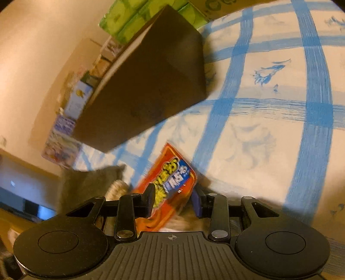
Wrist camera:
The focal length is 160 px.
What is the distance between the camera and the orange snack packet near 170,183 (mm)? 167 mm
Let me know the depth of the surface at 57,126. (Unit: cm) 77.1 cm
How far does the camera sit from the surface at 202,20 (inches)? 13.0 in
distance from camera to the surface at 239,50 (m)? 0.201 m
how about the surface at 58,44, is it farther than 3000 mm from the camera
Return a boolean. false
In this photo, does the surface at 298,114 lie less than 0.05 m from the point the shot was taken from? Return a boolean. false
